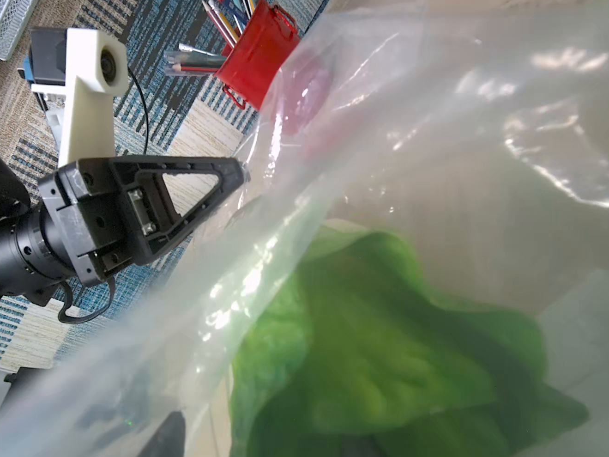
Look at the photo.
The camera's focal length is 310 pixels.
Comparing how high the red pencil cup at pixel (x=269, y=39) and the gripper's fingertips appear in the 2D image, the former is higher.
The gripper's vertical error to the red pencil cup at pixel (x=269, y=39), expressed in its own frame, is 5 inches up.
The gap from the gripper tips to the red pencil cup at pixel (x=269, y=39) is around 14 inches.
